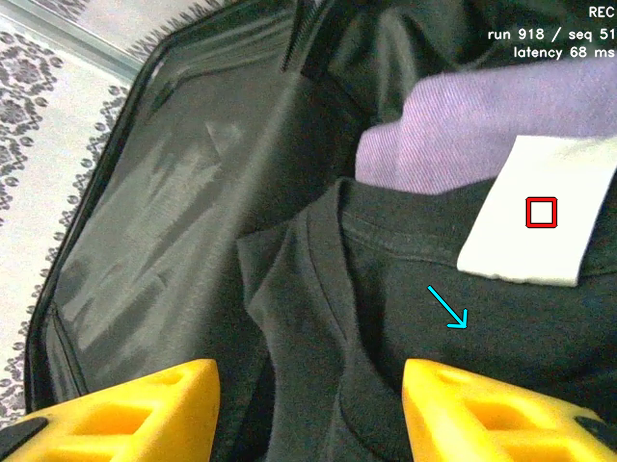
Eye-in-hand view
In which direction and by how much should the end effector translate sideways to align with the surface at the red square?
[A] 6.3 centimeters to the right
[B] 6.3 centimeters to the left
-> A
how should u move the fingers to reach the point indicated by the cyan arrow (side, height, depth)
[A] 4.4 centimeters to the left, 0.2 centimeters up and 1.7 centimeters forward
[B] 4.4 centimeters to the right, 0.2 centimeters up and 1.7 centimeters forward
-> B
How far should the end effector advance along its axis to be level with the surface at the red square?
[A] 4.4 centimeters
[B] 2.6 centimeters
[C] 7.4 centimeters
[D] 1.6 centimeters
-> B
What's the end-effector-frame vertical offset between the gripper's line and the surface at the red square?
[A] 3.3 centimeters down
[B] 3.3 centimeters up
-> B
